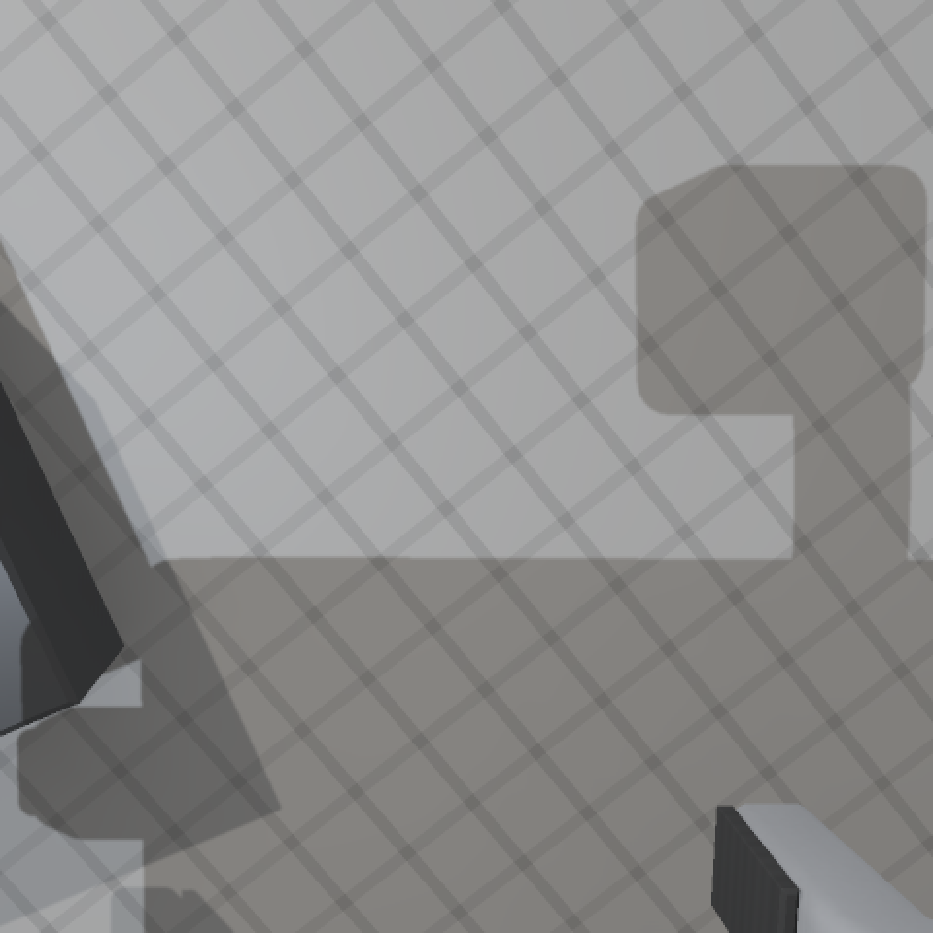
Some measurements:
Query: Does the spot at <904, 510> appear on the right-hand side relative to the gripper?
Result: yes
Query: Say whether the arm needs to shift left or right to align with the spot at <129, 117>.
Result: left
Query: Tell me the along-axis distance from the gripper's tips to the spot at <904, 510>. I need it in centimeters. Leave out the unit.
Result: 2.3
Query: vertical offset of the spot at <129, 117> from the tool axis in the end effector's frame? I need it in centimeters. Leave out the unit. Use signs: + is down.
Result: -9.0
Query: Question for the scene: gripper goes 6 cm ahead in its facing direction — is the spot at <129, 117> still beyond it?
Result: no
